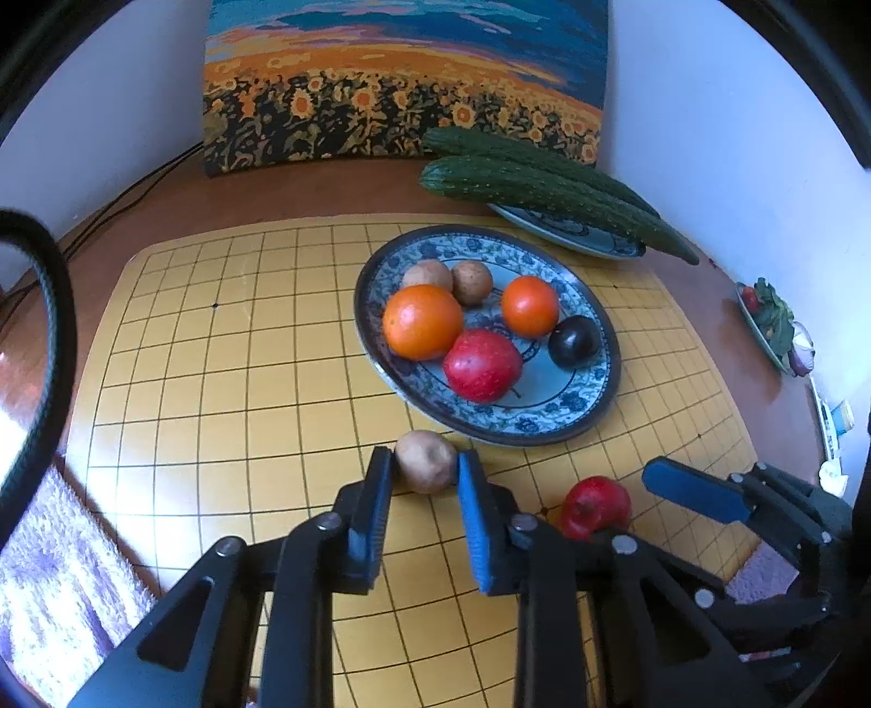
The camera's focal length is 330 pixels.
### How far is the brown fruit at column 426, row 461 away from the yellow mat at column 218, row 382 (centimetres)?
Straight line: 10.3cm.

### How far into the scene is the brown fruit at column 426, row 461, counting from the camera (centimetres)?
11.3cm.

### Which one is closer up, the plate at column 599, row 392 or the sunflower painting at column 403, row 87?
Going with the plate.

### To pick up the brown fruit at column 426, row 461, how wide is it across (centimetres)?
roughly 2.1cm

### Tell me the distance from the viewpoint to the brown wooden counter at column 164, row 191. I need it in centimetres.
About 23.1cm from the camera.

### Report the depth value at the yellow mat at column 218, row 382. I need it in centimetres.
The yellow mat at column 218, row 382 sits about 13.7cm away.

